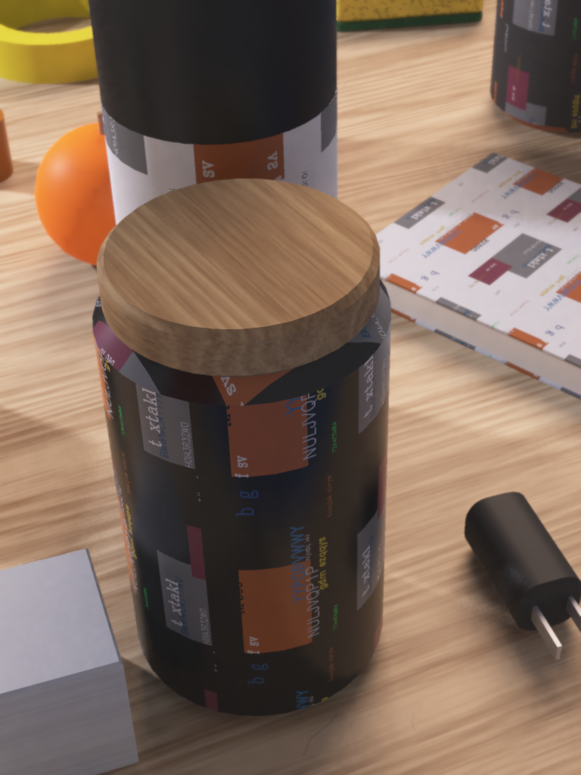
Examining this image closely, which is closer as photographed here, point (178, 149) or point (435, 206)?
point (178, 149)

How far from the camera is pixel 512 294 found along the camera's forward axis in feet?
1.860

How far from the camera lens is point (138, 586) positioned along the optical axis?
408 millimetres

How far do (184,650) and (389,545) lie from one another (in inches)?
4.03

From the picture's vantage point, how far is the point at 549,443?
519 millimetres

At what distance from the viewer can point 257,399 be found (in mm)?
337

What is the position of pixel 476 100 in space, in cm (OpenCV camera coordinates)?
(10.2, -15.7, 73.6)

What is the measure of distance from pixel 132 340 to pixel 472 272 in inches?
10.63

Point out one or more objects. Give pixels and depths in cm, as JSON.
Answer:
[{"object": "jar", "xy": [249, 437], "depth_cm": 34.3}]

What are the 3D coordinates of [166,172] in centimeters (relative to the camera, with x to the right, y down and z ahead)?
(-3.8, -6.6, 41.2)

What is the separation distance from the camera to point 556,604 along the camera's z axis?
0.441 meters

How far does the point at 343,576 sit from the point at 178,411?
82mm

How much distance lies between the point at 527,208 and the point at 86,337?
0.210 meters

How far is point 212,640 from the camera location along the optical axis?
396 mm

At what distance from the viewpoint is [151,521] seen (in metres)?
0.377

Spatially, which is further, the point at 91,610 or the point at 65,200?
the point at 65,200

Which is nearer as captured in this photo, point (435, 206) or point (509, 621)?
point (509, 621)

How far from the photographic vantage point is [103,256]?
13.93 inches
